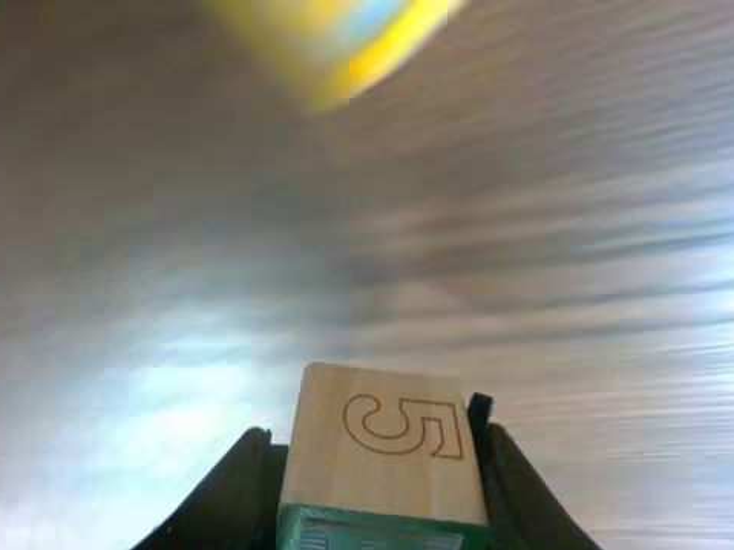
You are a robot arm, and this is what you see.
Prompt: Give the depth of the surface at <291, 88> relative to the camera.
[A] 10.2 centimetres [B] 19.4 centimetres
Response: A

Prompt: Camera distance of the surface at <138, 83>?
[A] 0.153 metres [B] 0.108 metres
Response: B

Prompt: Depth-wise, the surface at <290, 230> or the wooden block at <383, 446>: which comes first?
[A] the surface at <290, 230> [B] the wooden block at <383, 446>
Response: B

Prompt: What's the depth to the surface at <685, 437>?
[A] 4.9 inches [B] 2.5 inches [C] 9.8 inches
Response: A

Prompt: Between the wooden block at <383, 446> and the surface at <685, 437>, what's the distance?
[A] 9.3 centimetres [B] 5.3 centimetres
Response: A

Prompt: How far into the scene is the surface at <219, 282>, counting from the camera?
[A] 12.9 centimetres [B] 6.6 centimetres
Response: A

